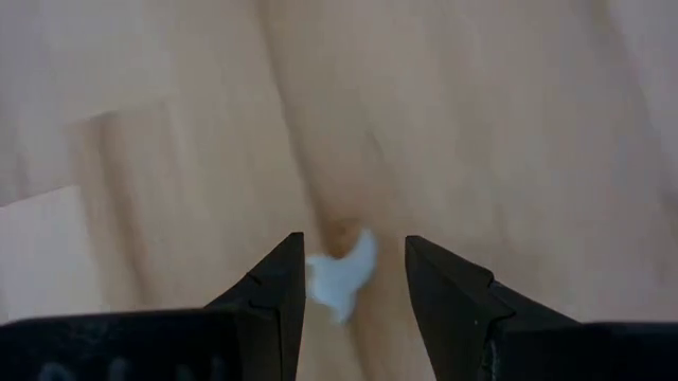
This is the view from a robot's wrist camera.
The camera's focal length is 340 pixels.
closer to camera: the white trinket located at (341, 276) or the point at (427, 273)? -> The point at (427, 273)
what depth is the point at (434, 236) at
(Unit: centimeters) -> 13.5 centimeters
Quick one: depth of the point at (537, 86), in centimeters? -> 13.7 centimeters
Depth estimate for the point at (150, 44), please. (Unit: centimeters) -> 14.7 centimeters
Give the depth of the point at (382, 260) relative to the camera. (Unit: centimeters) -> 13.5 centimeters
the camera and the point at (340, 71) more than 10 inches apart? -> No
